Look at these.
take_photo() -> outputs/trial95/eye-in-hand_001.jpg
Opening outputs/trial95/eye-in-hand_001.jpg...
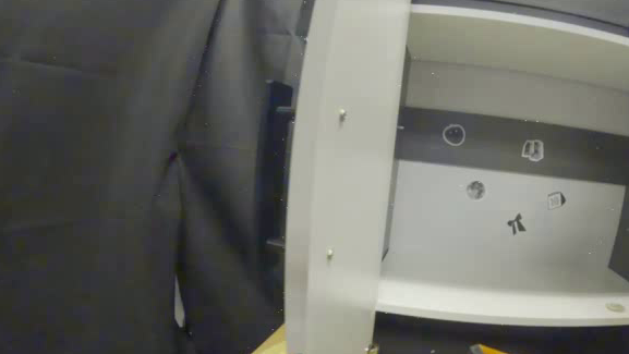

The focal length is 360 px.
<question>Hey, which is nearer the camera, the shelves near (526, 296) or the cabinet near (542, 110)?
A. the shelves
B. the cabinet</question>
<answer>A</answer>
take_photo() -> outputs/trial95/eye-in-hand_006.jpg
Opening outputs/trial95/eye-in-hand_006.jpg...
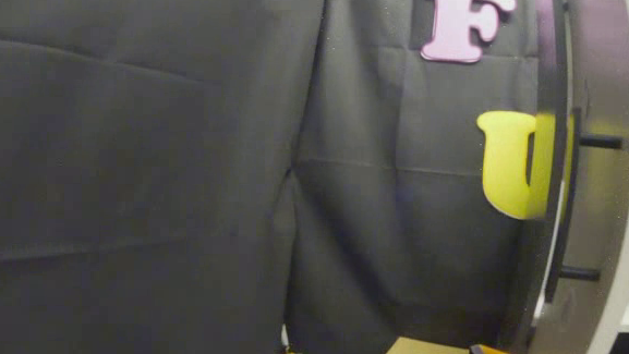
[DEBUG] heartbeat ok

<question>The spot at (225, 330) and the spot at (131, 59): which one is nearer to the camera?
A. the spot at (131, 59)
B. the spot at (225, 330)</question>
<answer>A</answer>
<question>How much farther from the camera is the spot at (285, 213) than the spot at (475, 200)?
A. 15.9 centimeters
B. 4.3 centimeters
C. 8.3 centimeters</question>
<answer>A</answer>
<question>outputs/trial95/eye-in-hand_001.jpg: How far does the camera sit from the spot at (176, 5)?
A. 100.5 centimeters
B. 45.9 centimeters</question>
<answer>A</answer>
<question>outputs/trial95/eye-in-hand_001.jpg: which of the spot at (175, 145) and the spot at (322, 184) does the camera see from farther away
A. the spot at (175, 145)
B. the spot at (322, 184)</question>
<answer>A</answer>
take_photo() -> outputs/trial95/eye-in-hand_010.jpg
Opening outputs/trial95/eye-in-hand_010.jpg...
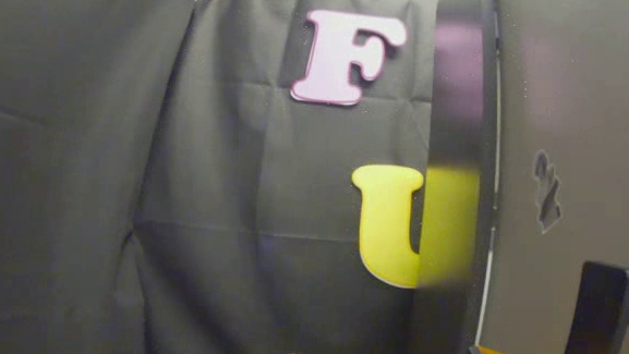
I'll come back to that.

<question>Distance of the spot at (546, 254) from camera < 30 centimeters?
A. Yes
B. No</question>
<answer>A</answer>
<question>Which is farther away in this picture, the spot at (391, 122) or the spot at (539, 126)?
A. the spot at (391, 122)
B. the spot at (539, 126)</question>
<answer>A</answer>
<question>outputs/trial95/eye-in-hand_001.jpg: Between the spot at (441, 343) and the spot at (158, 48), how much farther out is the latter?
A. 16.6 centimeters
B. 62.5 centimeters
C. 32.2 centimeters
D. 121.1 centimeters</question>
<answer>C</answer>
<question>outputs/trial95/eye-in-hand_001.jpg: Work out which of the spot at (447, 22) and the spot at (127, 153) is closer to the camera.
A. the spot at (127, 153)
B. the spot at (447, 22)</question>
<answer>B</answer>
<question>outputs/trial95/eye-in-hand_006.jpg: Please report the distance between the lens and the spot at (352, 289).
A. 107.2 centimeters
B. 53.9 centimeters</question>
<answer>A</answer>
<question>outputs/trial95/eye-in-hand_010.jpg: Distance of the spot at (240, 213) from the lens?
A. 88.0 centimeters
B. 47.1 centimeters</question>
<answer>A</answer>
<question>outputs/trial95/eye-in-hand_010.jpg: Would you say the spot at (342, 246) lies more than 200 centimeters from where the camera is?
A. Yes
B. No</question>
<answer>B</answer>
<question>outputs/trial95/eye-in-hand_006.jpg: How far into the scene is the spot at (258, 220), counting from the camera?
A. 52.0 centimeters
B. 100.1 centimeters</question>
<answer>B</answer>
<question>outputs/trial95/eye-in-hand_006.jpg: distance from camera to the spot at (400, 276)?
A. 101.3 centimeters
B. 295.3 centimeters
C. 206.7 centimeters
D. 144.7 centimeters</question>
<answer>A</answer>
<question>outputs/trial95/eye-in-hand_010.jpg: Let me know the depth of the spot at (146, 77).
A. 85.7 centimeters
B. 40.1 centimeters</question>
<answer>A</answer>
